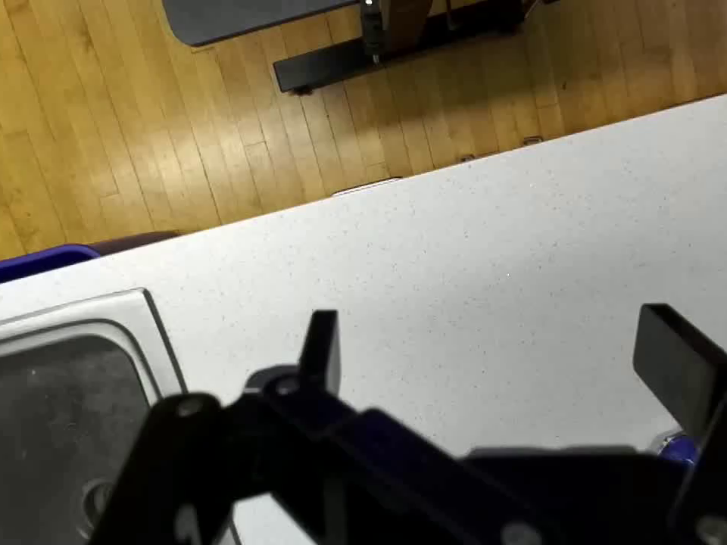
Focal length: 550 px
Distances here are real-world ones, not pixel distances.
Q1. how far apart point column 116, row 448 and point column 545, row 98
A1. Around 47.4 inches

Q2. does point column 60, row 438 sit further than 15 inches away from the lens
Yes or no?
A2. Yes

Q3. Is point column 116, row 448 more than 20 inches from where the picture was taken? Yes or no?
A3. Yes

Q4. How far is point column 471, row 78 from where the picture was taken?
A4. Around 53.7 inches

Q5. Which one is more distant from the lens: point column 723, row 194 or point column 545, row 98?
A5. Point column 545, row 98

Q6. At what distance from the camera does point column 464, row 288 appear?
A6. Around 24.4 inches

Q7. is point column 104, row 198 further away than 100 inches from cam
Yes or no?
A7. No

